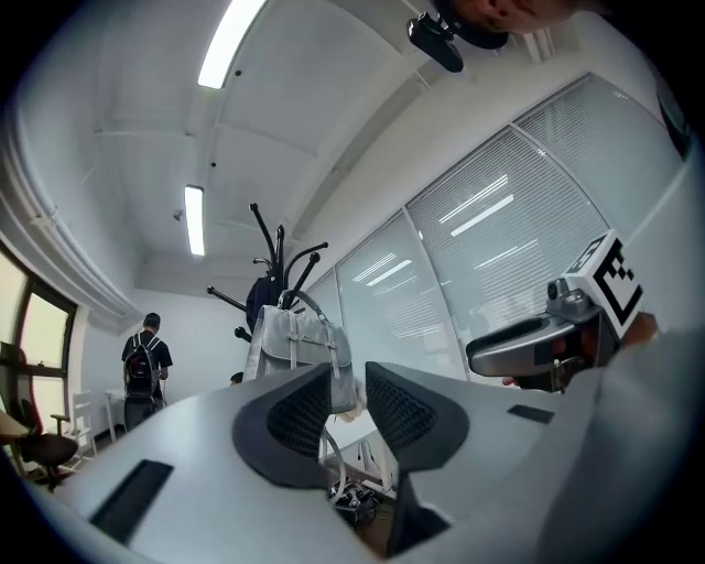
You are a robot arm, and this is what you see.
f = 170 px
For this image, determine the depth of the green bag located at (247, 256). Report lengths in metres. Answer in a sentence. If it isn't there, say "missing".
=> missing
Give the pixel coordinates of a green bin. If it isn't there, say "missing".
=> missing
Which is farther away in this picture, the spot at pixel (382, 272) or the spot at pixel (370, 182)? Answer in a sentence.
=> That would be the spot at pixel (370, 182).
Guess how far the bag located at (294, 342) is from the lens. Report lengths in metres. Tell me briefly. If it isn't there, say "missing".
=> Somewhere near 0.26 m.
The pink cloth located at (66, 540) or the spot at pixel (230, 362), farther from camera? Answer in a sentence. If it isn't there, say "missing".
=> missing
